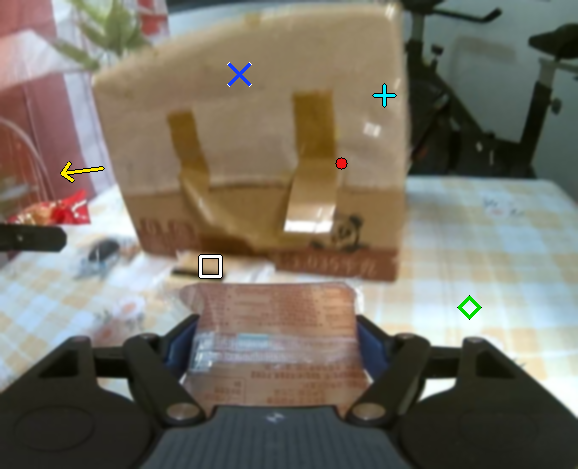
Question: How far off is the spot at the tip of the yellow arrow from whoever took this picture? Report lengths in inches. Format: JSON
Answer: {"answer_in": 21.7}

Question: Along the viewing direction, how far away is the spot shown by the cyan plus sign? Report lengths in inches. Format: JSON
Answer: {"answer_in": 7.2}

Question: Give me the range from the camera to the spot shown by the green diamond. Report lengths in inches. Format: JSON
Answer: {"answer_in": 8.7}

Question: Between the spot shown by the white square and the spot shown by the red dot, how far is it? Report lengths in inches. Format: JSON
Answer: {"answer_in": 5.9}

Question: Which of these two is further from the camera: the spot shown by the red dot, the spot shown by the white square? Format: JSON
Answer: {"answer": "spot shown by the white square"}

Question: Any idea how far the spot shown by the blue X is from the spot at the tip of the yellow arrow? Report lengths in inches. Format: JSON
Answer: {"answer_in": 22.7}

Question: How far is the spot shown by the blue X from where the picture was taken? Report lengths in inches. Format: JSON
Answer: {"answer_in": 7.9}

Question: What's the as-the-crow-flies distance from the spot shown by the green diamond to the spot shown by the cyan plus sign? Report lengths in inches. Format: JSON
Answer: {"answer_in": 6.7}

